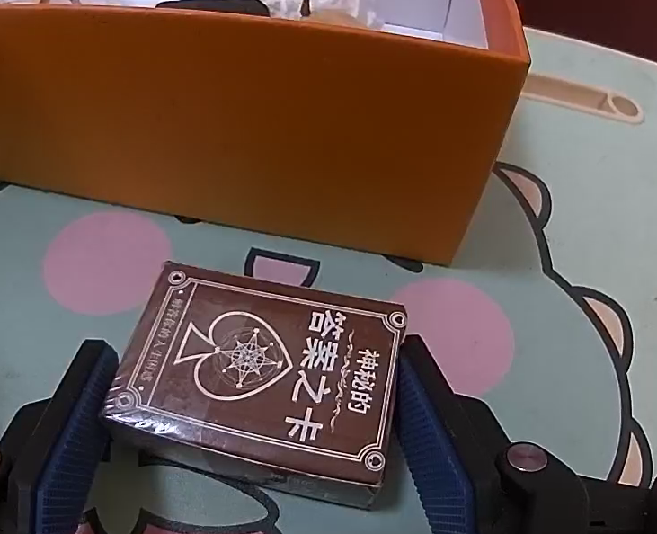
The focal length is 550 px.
Of the two, the spot at <293, 456> and the spot at <559, 435>, the one nearest the camera is the spot at <293, 456>.
As far as I can tell, the spot at <290, 341> is 11.1 cm from the camera.
The spot at <199, 170> is at a depth of 13.5 cm.
The depth at the spot at <317, 271> is 14.8 cm.
From the spot at <559, 435> to the spot at <255, 162> it is 10.1 cm.
The camera sees the spot at <255, 162> at a depth of 13.0 cm.
The spot at <16, 389> sits 11.7 cm from the camera.
